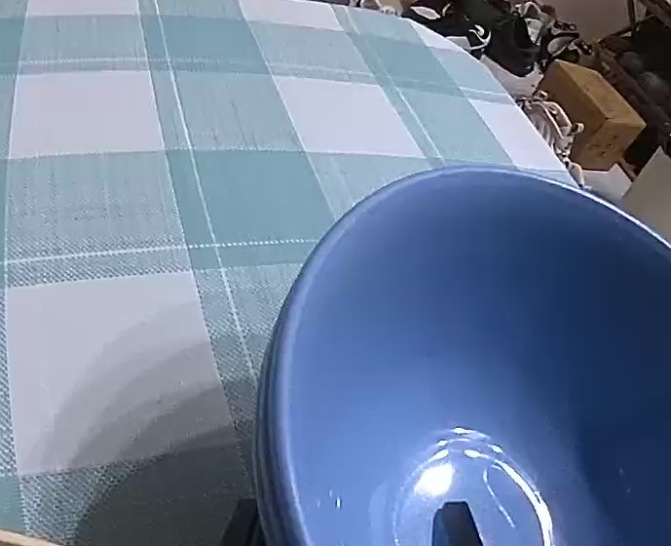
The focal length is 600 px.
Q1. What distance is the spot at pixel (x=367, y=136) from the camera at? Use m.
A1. Estimated at 0.329 metres.

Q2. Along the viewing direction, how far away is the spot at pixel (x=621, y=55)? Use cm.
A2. I'd estimate 147.3 centimetres.

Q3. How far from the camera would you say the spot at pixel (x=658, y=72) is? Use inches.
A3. The camera is 55.0 inches from the spot at pixel (x=658, y=72).

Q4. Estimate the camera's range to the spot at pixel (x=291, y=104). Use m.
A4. I'd say 0.326 metres.

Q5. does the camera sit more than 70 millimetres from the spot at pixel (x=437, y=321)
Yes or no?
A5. Yes.

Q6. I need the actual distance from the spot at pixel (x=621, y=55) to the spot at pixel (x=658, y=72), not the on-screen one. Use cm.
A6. Approximately 12.3 centimetres.

